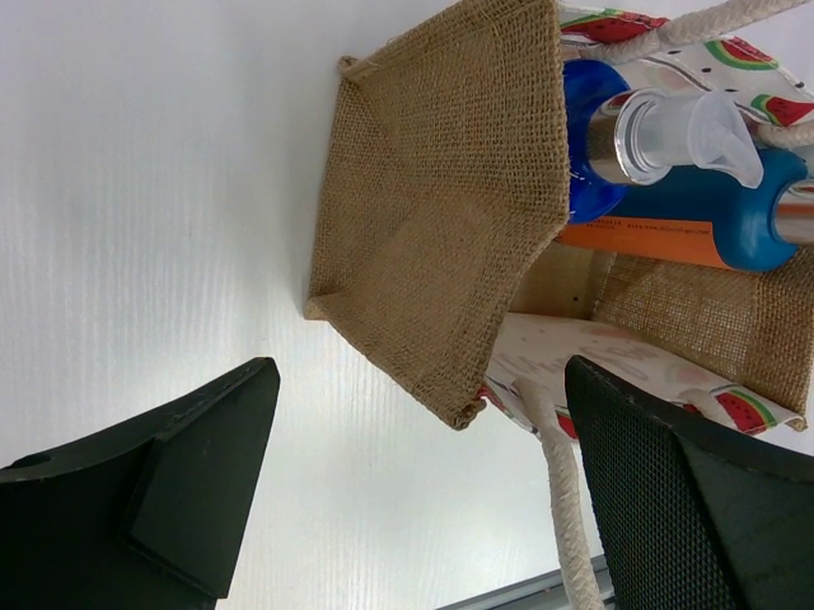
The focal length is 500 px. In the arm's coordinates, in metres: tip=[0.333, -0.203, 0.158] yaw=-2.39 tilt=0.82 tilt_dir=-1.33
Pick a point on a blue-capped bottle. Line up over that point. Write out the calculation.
Blue-capped bottle: pixel (628, 136)
Going straight down, the gripper lands at: (312, 307)
Gap right in the image ≈ 0.056 m
Gap up in the image ≈ 0.068 m
Image right, in the arm's axes = (cos(yaw), sin(yaw)) = (cos(-2.39), sin(-2.39)) = (-0.731, -0.683)
Image up, in the arm's axes = (-sin(yaw), cos(yaw)) = (0.683, -0.731)
Move = gap right × image right + gap up × image up = 0.056 × (-0.731, -0.683) + 0.068 × (0.683, -0.731) = (0.006, -0.088) m
Goal = tip + move = (0.333, -0.203) + (0.006, -0.088) = (0.339, -0.291) m
Distance to move = √(0.006² + (-0.088)²) = 0.088 m
Lined up before the move (within 0.02 m)? 0.088 ≥ 0.02, so no
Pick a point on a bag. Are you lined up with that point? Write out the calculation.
Bag: pixel (445, 200)
Going straight down, the gripper lands at: (312, 307)
Gap right in the image ≈ 0.039 m
Gap up in the image ≈ 0.052 m
Image right, in the arm's axes = (cos(yaw), sin(yaw)) = (cos(-2.39), sin(-2.39)) = (-0.731, -0.683)
Image up, in the arm's axes = (-sin(yaw), cos(yaw)) = (0.683, -0.731)
Move = gap right × image right + gap up × image up = 0.039 × (-0.731, -0.683) + 0.052 × (0.683, -0.731) = (0.007, -0.065) m
Goal = tip + move = (0.333, -0.203) + (0.007, -0.065) = (0.340, -0.268) m
Distance to move = √(0.007² + (-0.065)²) = 0.065 m
Lined up (within 0.02 m)? 0.065 ≥ 0.02, so no
